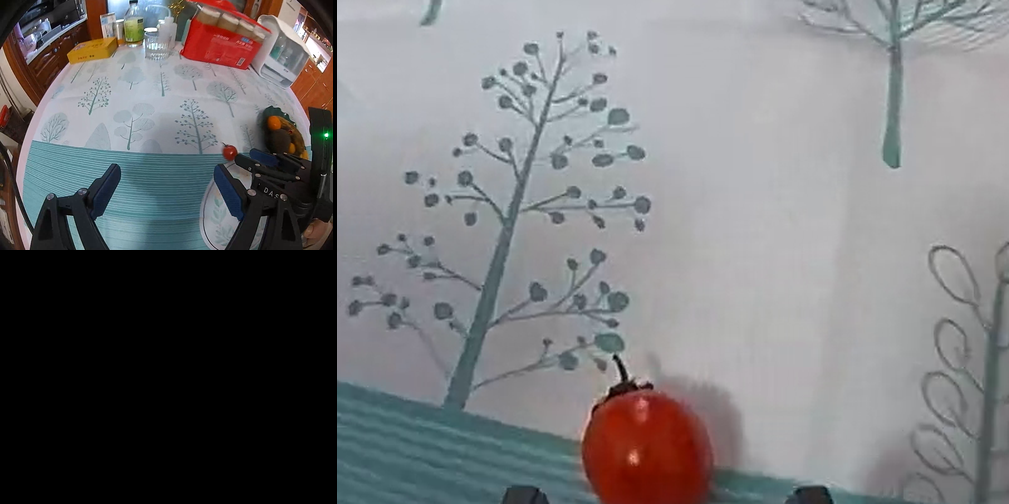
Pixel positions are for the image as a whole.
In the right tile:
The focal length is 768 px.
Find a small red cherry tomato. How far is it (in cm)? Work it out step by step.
Position in the image: (648, 455)
Edges: (587, 421), (713, 478)
Size in pixels = √((713 − 587)² + (478 − 421)²) = 138 px
Real size ≈ 2.9 cm
Distance from the camera = focal length × real size / size in pixels = 768 × 2.9 / 138 = 16.1 cm
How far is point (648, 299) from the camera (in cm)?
19.1
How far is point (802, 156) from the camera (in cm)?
20.3
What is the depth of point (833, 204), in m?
0.19
